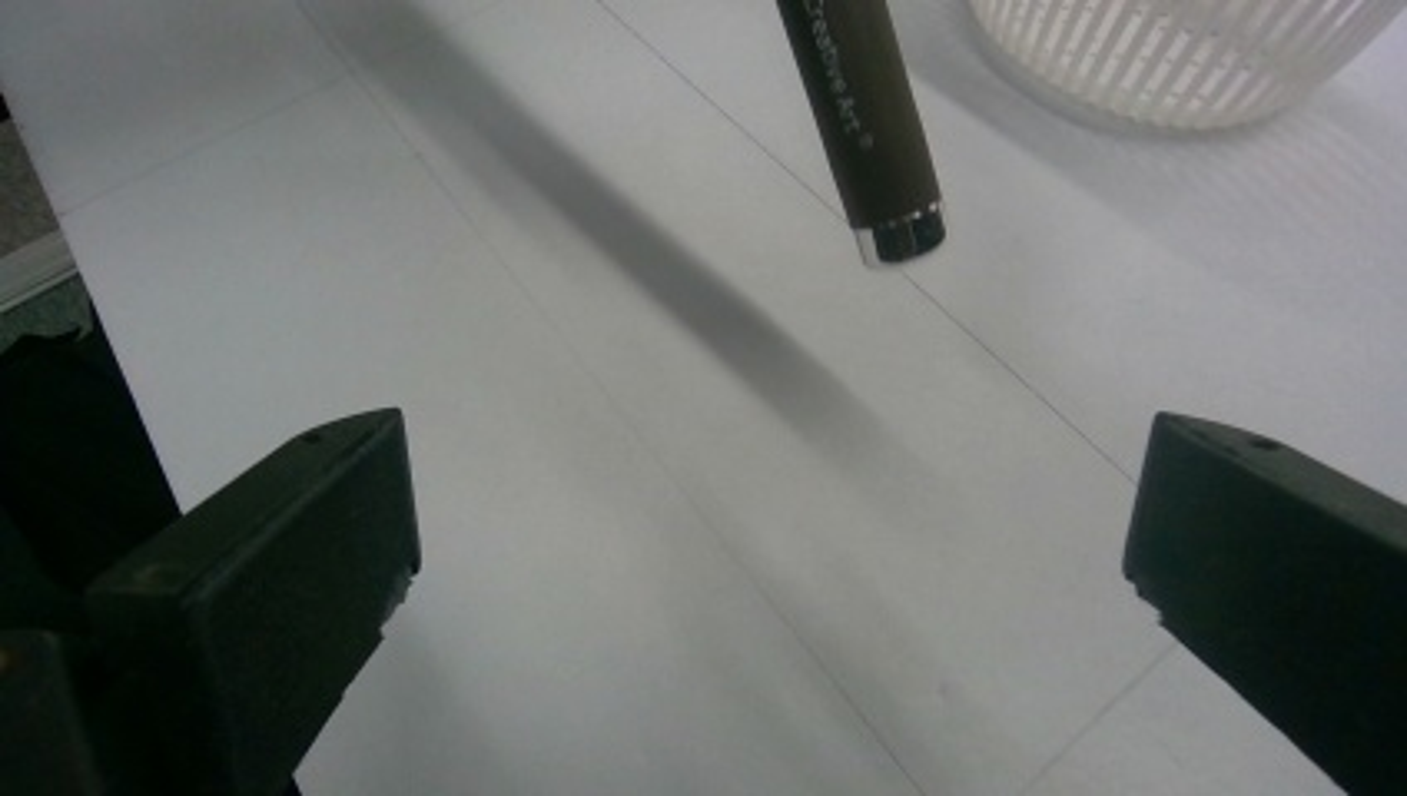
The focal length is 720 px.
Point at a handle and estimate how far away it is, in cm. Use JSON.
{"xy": [841, 38], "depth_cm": 12.7}
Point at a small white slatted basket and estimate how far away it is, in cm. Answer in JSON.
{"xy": [1189, 64], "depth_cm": 21.0}
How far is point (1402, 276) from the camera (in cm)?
20.7
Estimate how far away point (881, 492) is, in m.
0.18
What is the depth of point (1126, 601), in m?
0.17
